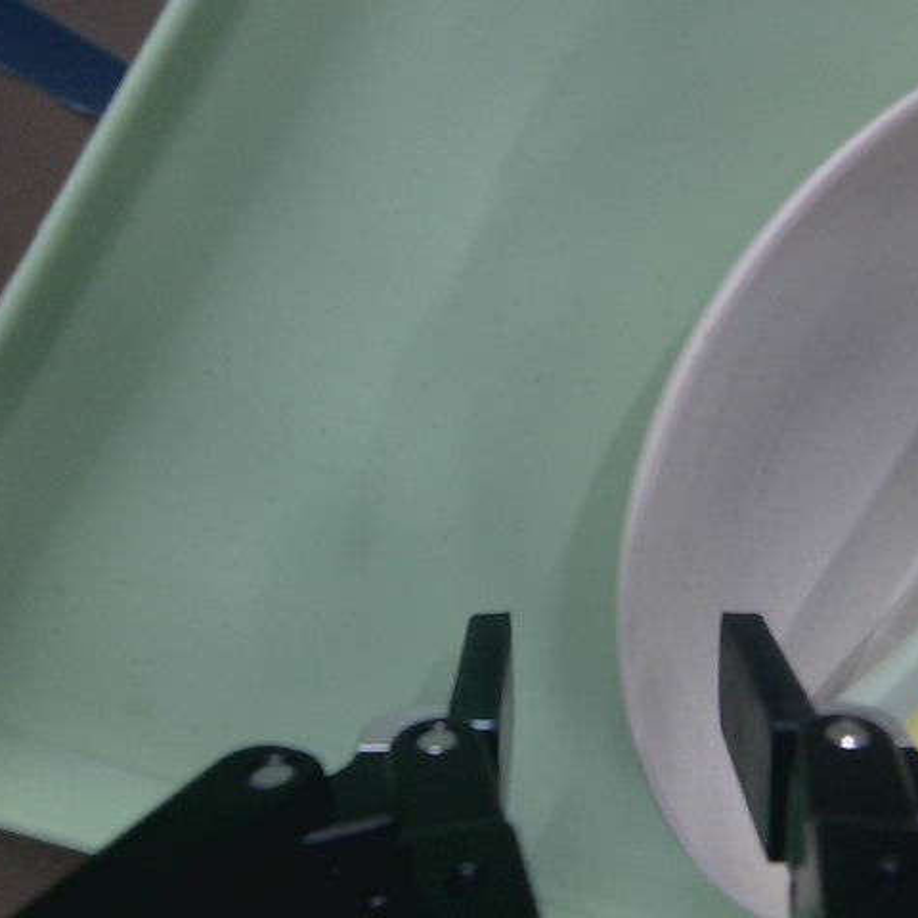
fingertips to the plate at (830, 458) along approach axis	3.2 centimetres
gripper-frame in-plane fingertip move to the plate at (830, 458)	right by 4.4 centimetres; up by 3.3 centimetres
